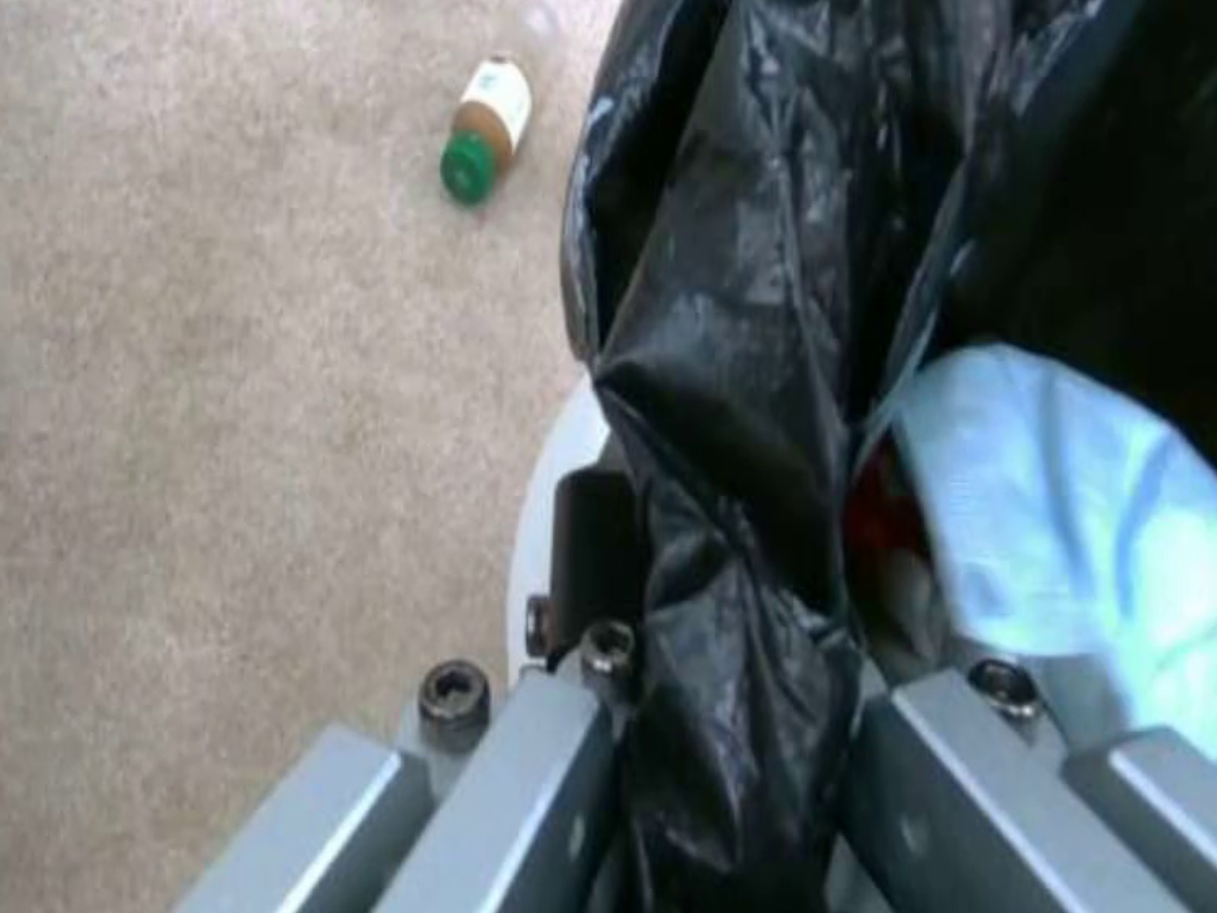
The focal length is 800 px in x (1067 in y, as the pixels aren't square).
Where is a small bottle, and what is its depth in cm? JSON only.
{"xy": [485, 130], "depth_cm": 60.7}
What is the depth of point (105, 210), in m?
0.522
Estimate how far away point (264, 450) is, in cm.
49.7
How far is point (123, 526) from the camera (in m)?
0.450
